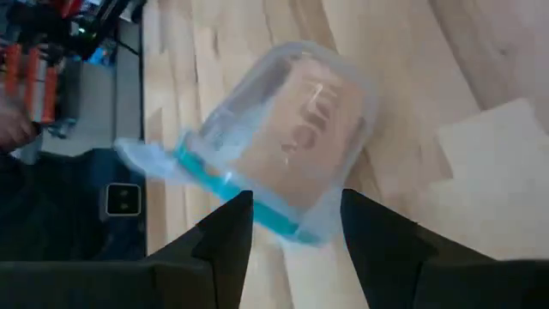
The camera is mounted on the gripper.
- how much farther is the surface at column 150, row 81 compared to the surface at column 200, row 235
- 0.383m
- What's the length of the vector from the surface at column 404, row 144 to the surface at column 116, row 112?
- 2.522m
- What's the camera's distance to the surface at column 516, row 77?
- 0.150m
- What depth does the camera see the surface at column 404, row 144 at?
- 0.183m
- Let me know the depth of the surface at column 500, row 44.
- 0.157m
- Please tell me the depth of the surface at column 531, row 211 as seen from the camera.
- 0.138m
